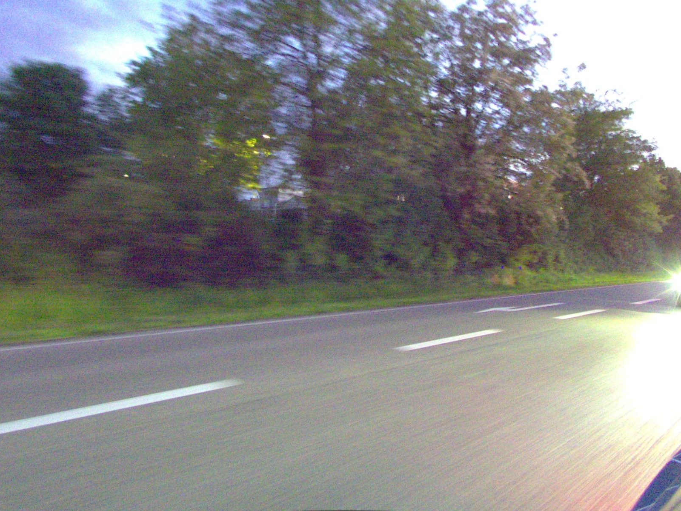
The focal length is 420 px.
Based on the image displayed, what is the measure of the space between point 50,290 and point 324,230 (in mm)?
9690

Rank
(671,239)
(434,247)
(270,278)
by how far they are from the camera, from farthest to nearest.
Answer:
(671,239) → (434,247) → (270,278)

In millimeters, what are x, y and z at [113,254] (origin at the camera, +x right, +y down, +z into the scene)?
(-5547, -36, 10376)

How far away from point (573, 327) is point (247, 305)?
7959 mm

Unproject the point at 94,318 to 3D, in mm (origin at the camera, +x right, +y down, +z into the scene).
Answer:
(-5335, 1305, 9219)

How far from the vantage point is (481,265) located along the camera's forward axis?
22771 mm

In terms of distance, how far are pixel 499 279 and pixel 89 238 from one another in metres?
17.0

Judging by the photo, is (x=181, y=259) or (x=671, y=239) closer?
(x=181, y=259)

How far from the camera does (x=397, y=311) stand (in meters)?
11.2

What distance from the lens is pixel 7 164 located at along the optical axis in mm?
20678

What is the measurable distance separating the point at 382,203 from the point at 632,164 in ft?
83.2

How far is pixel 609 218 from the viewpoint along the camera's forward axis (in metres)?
34.2

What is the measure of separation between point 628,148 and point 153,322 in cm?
3458

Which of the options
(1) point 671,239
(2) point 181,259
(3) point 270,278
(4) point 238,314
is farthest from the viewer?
(1) point 671,239

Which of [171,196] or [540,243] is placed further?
[540,243]

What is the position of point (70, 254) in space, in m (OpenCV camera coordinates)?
(-6.41, -0.03, 10.09)

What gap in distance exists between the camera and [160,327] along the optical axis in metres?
8.23

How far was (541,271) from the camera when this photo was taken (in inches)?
985

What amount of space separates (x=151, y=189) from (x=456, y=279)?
41.9 ft

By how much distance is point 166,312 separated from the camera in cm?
1026

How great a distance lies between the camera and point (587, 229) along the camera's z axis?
32.2m

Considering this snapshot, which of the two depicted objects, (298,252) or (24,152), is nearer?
(298,252)

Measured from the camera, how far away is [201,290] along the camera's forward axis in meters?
11.4
